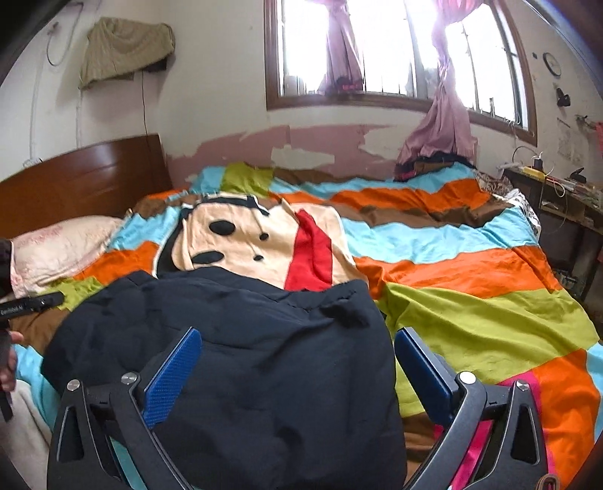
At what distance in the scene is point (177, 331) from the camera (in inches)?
8.61

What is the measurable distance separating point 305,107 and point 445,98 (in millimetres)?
802

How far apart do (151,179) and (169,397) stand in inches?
67.58

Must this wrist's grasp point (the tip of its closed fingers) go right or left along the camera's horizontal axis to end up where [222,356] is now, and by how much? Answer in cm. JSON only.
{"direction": "left", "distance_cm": 7.6}

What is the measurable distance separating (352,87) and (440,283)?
114.3cm

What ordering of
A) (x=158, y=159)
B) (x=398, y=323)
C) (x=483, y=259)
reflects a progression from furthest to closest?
(x=158, y=159), (x=483, y=259), (x=398, y=323)

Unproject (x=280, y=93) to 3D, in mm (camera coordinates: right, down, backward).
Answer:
(-106, -991, -1104)

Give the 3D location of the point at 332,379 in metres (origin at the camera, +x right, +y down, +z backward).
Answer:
(0.033, 0.115, -0.204)

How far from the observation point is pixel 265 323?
249mm

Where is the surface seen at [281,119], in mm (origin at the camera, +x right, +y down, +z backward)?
(-97, -838, -1184)

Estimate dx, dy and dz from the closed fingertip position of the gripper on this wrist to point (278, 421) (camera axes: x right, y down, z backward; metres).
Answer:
(-0.018, 0.104, -0.038)

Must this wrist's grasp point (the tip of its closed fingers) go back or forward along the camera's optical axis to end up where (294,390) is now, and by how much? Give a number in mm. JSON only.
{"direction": "forward", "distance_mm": 65}

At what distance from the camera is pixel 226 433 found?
0.15m

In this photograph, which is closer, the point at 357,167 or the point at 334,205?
the point at 334,205

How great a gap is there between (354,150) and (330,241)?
2.757ft

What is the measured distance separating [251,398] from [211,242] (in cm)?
56.7

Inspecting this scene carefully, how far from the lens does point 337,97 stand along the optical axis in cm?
104.4

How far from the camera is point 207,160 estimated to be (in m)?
1.42

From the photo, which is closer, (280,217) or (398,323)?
(398,323)

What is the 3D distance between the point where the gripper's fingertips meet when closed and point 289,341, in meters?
0.12

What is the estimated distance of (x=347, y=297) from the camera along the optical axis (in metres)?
0.30

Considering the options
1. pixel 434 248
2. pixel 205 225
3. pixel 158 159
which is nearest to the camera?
pixel 434 248

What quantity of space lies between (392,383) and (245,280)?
241 millimetres

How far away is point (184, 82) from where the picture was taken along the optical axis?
44.85 inches

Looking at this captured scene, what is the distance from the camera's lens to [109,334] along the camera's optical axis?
0.21 metres

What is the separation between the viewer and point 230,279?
32.6 centimetres

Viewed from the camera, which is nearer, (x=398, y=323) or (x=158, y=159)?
(x=398, y=323)
